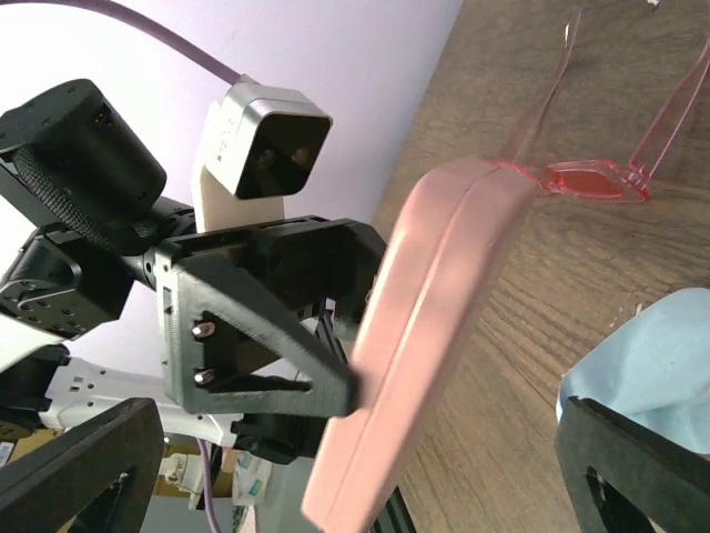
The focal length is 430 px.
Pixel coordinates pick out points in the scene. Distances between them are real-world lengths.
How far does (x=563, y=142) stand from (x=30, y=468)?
0.39 meters

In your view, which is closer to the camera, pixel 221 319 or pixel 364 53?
pixel 221 319

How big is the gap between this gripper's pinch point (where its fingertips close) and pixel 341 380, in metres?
0.05

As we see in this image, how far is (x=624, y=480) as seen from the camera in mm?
72

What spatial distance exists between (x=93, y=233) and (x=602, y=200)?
321 mm

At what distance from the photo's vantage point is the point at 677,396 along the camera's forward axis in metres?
0.21

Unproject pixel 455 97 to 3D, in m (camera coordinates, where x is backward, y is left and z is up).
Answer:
(-0.575, -0.137, 0.226)

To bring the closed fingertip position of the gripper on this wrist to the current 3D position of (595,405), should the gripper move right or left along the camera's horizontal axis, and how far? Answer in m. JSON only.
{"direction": "right", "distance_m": 0.046}

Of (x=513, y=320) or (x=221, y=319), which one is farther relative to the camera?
(x=513, y=320)

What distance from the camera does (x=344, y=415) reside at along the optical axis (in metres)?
0.14

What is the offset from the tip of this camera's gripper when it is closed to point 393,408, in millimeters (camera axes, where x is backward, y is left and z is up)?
(-45, -12, -12)

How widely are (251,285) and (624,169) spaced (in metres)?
0.23

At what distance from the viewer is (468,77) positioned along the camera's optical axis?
0.55 m

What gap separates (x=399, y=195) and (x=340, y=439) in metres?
0.53

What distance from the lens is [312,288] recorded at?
234 mm

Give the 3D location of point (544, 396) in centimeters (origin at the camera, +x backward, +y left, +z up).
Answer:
(-30.0, -13.3, -9.1)

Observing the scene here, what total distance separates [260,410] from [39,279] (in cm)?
17.8

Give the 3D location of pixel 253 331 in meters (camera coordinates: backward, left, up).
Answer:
(-0.153, 0.035, -0.023)

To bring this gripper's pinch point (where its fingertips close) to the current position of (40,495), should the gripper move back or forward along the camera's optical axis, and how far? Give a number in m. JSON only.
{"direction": "back", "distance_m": 0.035}

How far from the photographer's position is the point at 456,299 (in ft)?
0.40

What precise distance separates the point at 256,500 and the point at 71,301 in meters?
0.69

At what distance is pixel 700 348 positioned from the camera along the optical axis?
19.9 centimetres

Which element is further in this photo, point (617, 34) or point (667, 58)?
point (617, 34)

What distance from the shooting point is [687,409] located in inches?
8.37

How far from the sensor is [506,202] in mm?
118

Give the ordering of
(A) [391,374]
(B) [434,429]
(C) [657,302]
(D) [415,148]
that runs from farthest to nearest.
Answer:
(D) [415,148] → (B) [434,429] → (C) [657,302] → (A) [391,374]

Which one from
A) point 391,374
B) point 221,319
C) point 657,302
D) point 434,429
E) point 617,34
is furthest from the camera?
point 434,429
